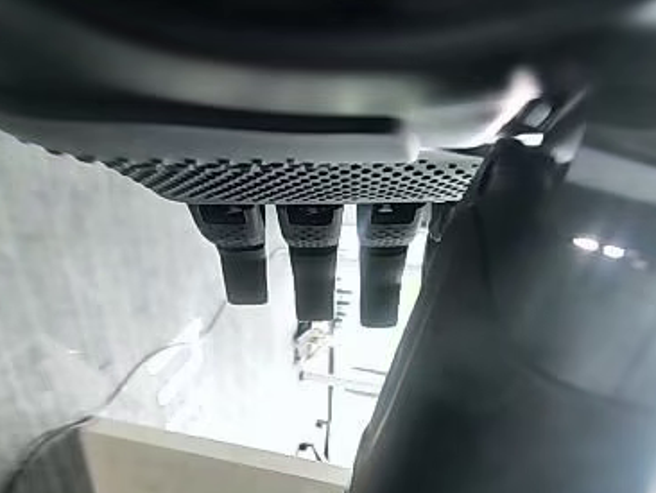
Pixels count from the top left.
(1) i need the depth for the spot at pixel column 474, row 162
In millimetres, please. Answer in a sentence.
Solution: The distance between the lens and the spot at pixel column 474, row 162 is 81mm.
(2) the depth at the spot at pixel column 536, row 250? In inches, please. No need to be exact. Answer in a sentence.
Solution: The spot at pixel column 536, row 250 lies at roughly 2in from the camera.
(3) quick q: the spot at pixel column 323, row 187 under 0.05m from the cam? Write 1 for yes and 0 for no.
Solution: 0
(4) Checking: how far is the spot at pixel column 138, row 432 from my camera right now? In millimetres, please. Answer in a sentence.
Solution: From the lens, the spot at pixel column 138, row 432 is about 1169mm away.
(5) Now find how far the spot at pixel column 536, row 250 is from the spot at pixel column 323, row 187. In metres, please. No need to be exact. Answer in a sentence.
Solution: The 3D distance between the spot at pixel column 323, row 187 and the spot at pixel column 536, row 250 comes to 0.05m.
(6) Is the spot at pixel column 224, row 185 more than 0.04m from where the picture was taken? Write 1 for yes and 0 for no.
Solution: 1
